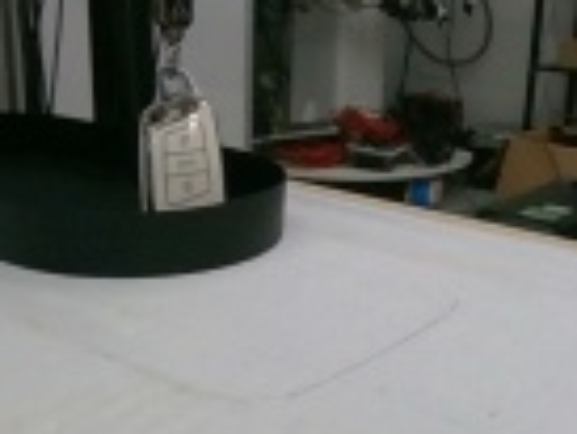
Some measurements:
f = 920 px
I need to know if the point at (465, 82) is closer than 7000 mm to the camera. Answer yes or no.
Yes
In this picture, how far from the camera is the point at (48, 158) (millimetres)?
617 mm
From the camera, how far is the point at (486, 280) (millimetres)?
411 mm
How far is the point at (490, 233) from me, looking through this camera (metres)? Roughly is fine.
0.48 m
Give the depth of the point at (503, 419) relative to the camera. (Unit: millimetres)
282 mm
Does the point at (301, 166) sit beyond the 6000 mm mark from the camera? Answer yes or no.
No
